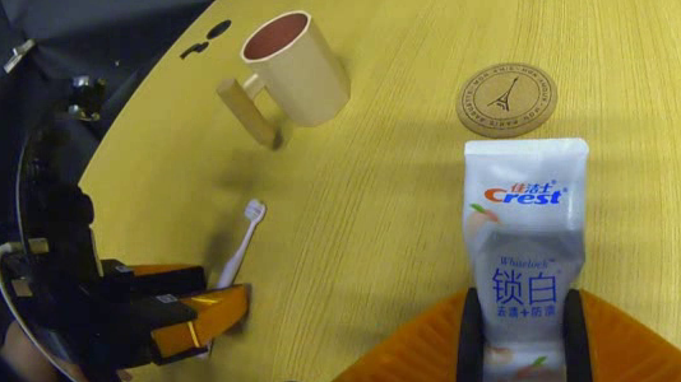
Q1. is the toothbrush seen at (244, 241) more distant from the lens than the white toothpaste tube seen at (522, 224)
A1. Yes.

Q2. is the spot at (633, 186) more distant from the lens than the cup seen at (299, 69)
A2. No.

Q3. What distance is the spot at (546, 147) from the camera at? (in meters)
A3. 0.112 meters.

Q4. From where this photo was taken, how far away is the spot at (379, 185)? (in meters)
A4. 0.343 meters.

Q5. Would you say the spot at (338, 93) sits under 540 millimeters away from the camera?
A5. Yes.

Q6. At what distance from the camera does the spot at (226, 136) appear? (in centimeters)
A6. 48.5 centimeters.

